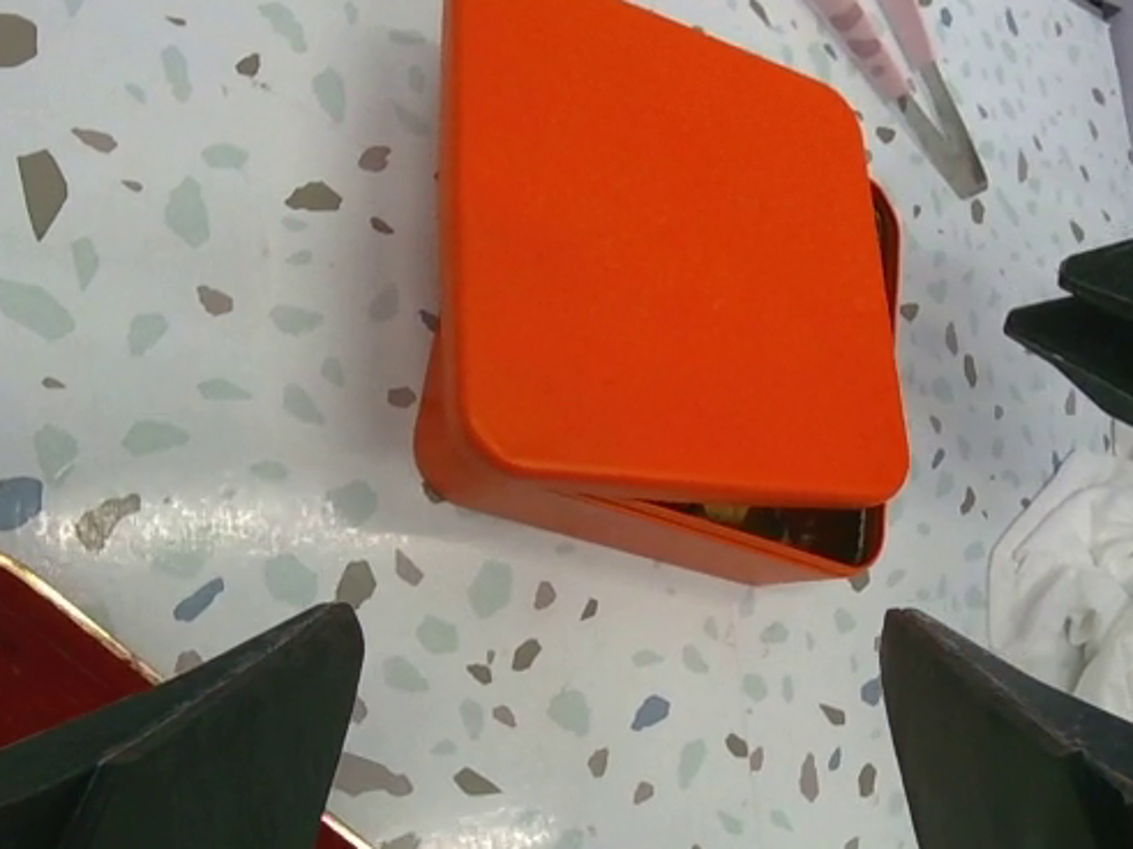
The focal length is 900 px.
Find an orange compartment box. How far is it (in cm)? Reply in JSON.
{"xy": [665, 377], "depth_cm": 29.7}
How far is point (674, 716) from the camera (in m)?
0.364
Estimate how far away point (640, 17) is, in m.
0.327
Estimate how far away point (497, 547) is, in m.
0.328
